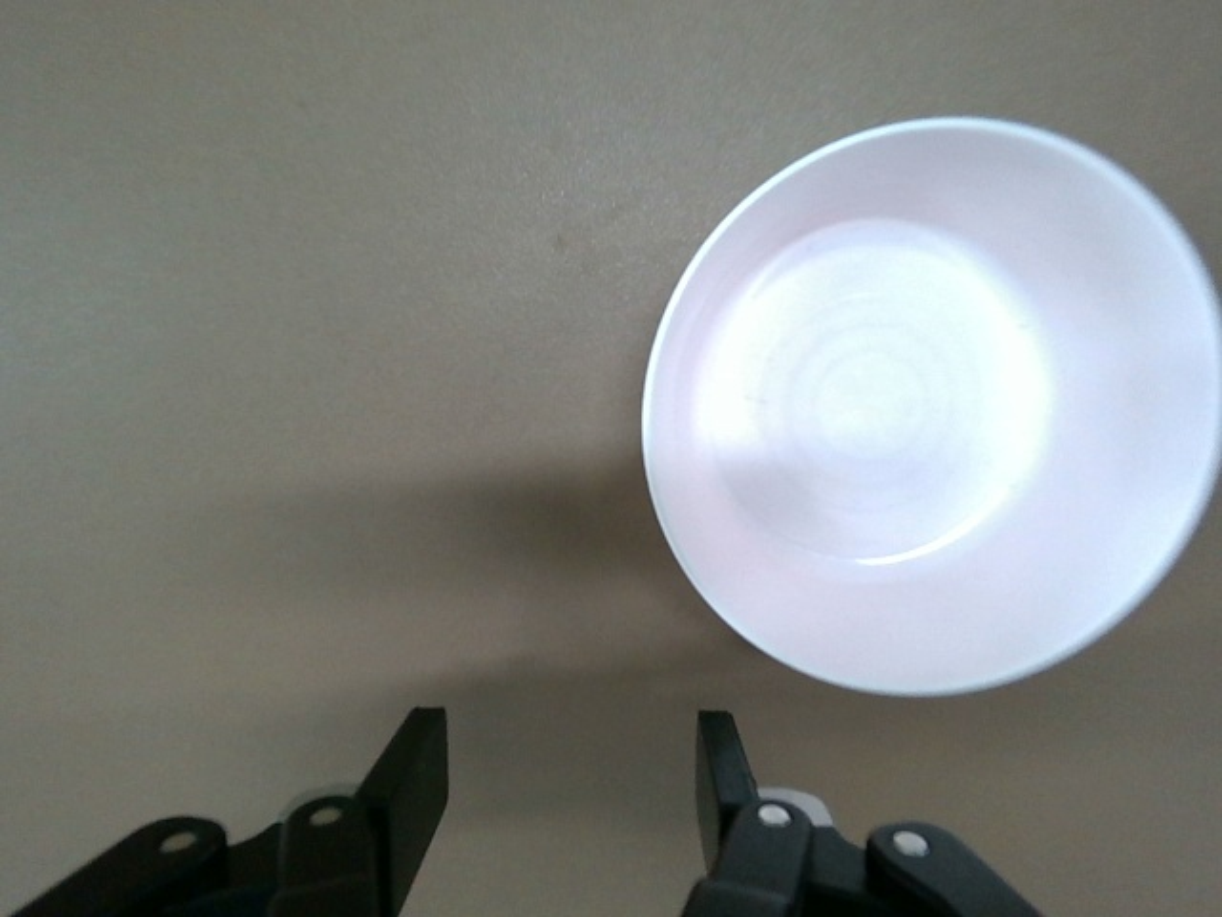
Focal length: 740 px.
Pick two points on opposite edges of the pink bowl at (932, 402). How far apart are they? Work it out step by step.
Physical size ≈ 12.5 cm
Opposite edges: (931, 121), (931, 692)
Size in pixels = 692 - 121 = 571 px
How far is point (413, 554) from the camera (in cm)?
20.4
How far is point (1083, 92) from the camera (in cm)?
17.9
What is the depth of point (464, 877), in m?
0.219
